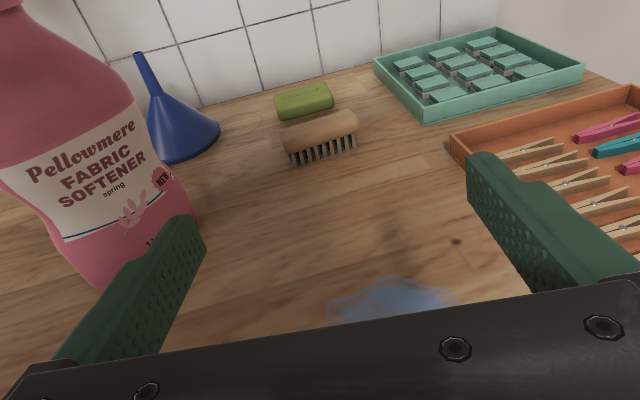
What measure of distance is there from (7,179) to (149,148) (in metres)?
0.096

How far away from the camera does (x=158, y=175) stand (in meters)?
0.320

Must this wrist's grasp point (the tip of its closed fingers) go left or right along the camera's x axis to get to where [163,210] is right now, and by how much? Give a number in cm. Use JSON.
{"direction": "left", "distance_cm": 14.0}

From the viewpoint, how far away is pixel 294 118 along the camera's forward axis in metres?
0.514

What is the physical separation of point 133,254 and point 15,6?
18.9cm

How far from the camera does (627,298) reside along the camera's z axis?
5.6 centimetres

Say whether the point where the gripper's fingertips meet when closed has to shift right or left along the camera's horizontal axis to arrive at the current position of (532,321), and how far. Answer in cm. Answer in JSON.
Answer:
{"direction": "right", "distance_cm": 3.0}

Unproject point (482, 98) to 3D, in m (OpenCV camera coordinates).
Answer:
(0.188, -0.117, 0.431)

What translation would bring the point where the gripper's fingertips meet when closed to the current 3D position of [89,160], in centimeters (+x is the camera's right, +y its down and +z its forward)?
(-16.8, -3.1, 11.6)

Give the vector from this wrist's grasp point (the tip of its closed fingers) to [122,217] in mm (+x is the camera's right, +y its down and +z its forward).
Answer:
(-162, 12, 149)

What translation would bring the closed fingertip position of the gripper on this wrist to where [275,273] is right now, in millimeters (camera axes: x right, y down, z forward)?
(-40, 59, 159)

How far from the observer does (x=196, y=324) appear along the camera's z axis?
11.33 inches

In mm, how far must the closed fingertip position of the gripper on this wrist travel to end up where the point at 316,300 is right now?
151

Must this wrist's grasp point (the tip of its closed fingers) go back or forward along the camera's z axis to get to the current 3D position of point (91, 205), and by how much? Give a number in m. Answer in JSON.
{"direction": "forward", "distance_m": 0.131}

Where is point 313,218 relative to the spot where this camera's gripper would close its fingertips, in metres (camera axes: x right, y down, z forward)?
(-0.009, 0.015, 0.202)

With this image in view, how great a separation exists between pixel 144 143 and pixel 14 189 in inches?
3.56

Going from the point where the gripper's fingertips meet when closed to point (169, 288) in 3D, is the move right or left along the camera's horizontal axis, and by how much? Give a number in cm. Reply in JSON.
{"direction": "left", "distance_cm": 5.5}

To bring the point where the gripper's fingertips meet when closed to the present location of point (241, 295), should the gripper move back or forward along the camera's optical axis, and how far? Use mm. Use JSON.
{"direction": "forward", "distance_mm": 148}

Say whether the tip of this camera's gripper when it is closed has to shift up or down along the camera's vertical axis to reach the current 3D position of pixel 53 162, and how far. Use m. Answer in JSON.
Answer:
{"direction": "up", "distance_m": 0.028}

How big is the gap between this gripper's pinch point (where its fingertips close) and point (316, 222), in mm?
198
